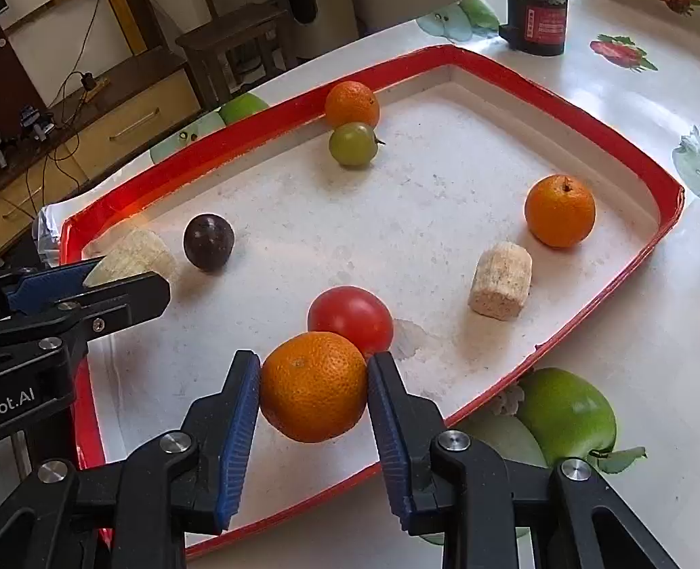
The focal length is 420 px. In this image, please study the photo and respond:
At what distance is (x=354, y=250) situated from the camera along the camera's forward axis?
0.664ft

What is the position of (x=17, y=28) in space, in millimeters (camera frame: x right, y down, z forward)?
(-1425, -1099, 1118)

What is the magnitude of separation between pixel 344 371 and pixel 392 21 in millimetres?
2150

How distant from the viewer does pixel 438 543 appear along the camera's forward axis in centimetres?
13.0

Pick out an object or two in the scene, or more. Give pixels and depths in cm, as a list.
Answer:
- green fruit [352, 144]: 22.6 cm
- red-rimmed tray [632, 156]: 18.9 cm
- orange [316, 385]: 11.3 cm
- dark jar [539, 23]: 28.3 cm
- red tomato [349, 319]: 15.0 cm

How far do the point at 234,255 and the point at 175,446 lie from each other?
14.7 centimetres

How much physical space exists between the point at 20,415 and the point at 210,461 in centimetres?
5.3

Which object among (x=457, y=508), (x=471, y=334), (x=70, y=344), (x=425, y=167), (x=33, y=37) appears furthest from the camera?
(x=33, y=37)

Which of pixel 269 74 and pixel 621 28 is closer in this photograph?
pixel 621 28

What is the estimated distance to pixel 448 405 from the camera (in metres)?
0.153

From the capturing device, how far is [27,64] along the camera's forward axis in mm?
1255

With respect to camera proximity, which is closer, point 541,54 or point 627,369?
point 627,369

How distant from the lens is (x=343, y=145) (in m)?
0.227

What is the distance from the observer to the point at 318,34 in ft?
5.595

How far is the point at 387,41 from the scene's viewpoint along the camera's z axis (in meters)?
0.307

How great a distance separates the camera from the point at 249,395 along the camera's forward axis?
0.102m

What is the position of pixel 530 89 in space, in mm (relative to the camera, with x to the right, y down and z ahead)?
(120, -123, 232)

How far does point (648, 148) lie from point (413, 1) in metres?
1.821
